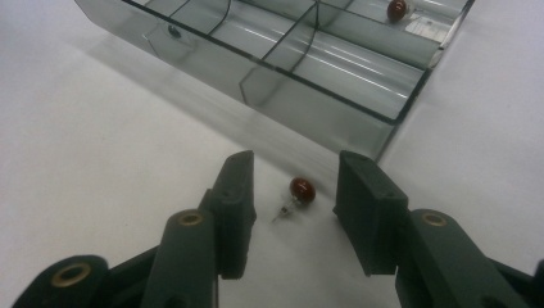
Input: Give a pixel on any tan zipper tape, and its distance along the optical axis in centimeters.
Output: No tan zipper tape in view, so I can't say.
Input: In this picture, how far from the camera is the small dark red bead stud at (302, 189)?
Output: The camera sees the small dark red bead stud at (302, 189) at a depth of 11.2 centimeters.
